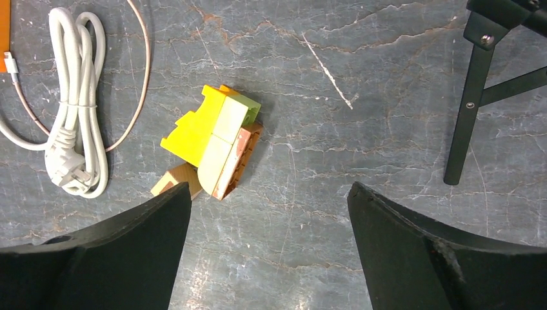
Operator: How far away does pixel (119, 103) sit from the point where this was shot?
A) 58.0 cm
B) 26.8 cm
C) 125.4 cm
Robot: B) 26.8 cm
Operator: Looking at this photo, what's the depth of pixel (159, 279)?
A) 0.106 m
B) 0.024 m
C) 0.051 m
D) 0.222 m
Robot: A) 0.106 m
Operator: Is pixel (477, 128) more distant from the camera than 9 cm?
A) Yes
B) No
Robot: A) Yes
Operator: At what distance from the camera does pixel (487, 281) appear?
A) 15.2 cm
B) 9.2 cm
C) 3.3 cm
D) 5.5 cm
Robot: D) 5.5 cm
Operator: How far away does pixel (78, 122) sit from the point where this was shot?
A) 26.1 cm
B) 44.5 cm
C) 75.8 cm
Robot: A) 26.1 cm
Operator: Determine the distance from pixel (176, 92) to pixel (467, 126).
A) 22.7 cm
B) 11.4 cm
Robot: A) 22.7 cm
